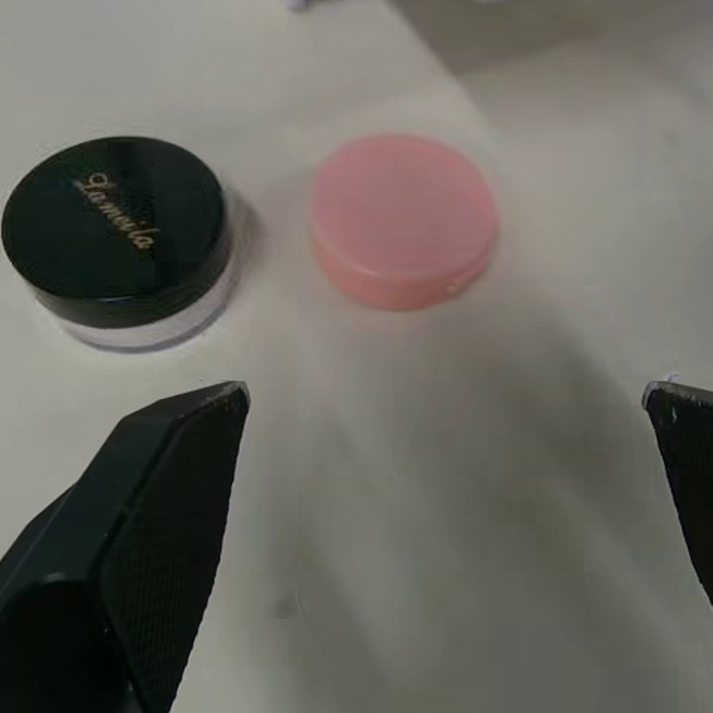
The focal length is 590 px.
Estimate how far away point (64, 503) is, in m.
0.062
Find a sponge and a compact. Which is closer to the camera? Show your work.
Sponge: pixel (402, 219), depth ≈ 17.2 cm
Compact: pixel (118, 219), depth ≈ 14.7 cm
Compare the depths: 14.7 < 17.2
Closer to the camera: compact
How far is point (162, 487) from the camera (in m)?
0.067
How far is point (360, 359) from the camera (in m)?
0.162
